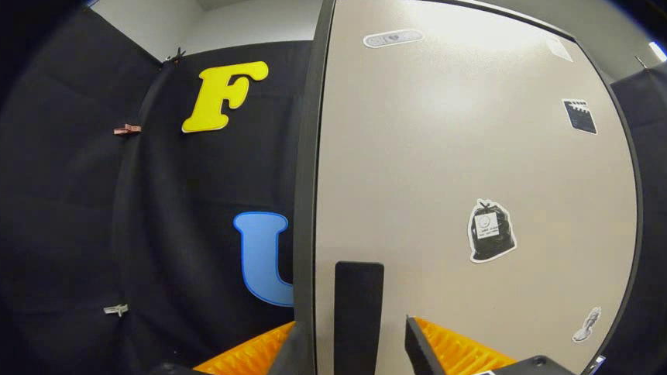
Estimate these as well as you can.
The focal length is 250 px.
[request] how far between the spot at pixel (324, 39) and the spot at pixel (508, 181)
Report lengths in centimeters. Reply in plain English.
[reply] It's about 22.0 centimetres.
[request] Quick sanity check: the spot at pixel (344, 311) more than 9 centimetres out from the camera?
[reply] Yep.
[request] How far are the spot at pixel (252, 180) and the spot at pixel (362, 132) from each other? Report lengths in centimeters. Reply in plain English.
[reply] That's roughly 57.1 centimetres.
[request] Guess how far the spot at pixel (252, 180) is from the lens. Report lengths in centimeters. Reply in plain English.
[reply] Approximately 68.7 centimetres.
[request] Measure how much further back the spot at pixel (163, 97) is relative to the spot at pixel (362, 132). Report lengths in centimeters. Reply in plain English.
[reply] Depth difference is 47.8 centimetres.
